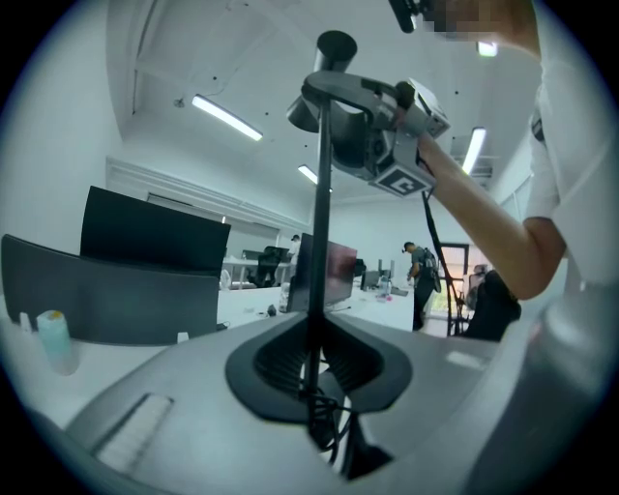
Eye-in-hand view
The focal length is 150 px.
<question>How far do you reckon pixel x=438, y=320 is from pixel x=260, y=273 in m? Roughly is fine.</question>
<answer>About 4.2 meters</answer>
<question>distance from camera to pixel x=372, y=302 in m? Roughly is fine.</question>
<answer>About 1.3 meters</answer>
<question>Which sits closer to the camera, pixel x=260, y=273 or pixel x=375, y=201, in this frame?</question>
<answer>Pixel x=260, y=273</answer>
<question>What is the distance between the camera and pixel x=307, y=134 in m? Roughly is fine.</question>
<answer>About 2.5 meters</answer>
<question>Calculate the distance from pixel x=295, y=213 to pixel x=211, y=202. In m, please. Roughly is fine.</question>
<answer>About 2.6 meters</answer>
